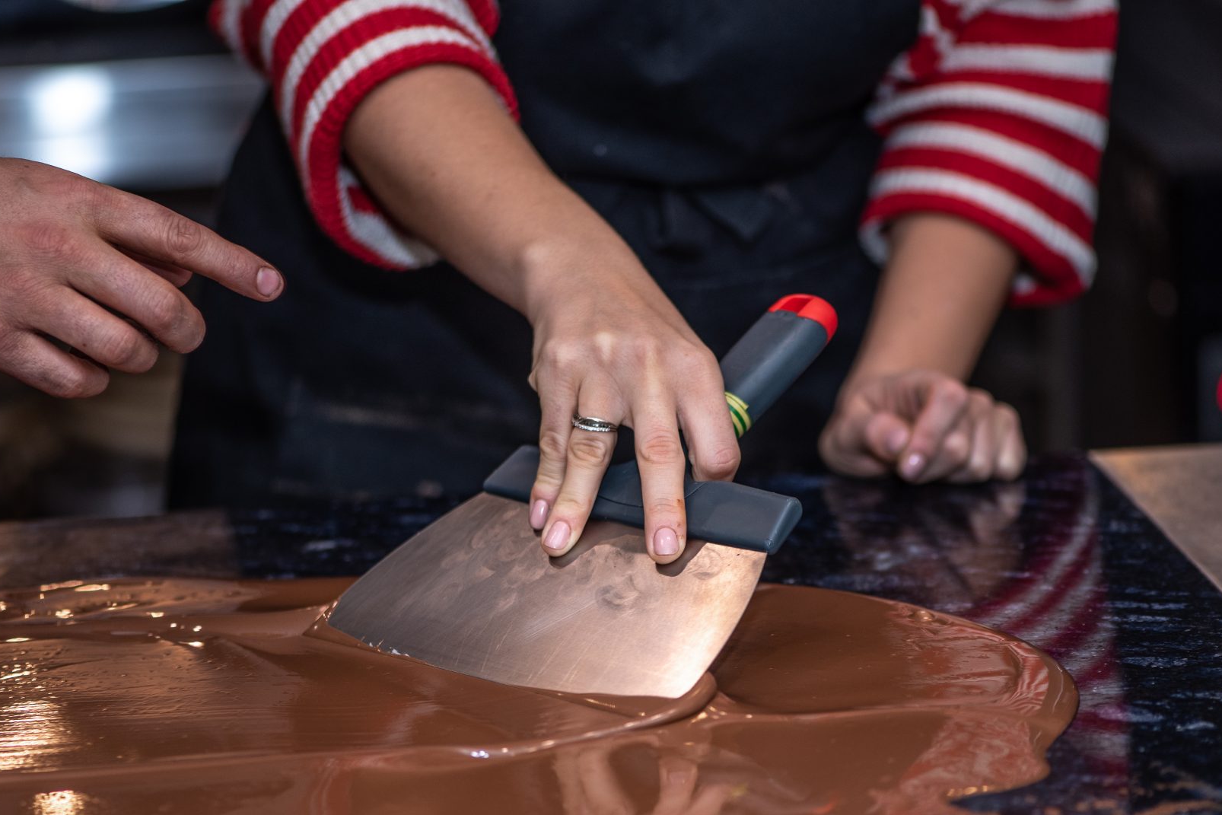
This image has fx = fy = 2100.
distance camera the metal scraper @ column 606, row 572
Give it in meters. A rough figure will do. 0.9
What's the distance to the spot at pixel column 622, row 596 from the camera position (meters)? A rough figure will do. 0.9
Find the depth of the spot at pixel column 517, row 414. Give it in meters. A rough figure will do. 1.2
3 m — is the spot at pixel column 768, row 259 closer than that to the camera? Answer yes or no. Yes.
